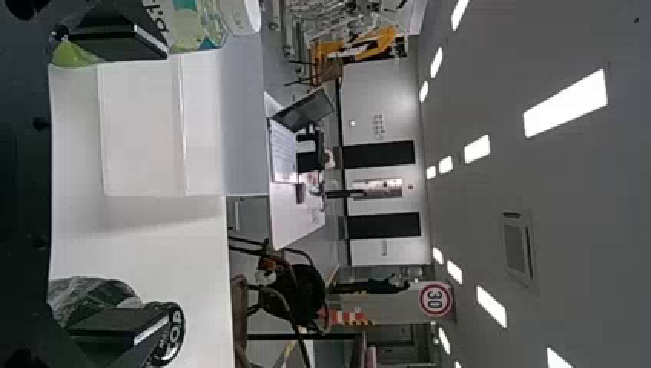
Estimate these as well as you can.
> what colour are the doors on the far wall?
black
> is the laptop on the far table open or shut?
The laptop is open.
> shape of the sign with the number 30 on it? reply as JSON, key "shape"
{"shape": "round"}
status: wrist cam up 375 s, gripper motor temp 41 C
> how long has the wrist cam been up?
375 s
> the depth at the spot @ column 142, row 131? No need to be exact.
about 31 centimetres
